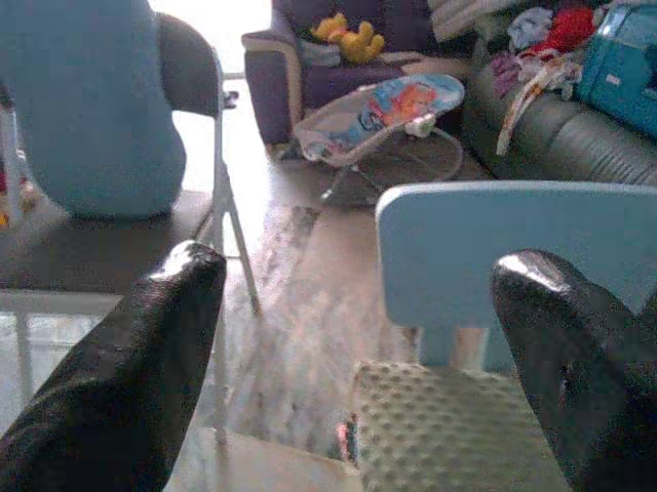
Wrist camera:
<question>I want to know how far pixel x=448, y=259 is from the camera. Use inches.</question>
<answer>19.1</answer>
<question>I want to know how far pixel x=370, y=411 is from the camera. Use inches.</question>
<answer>19.6</answer>
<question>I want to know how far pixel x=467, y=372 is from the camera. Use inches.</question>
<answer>21.4</answer>
